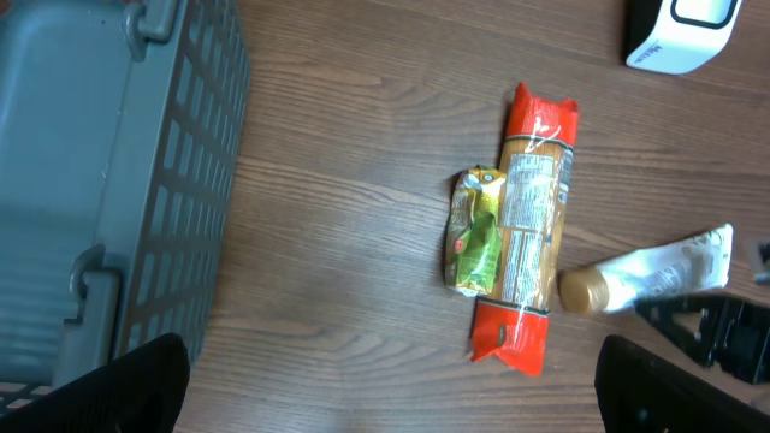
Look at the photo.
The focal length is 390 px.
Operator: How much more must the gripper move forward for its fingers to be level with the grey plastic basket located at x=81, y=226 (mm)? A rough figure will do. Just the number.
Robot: 279
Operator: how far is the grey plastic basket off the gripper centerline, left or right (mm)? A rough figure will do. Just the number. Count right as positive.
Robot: -313
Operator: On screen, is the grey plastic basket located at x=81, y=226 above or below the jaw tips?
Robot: above
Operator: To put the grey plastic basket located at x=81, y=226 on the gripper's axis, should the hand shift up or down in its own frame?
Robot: down
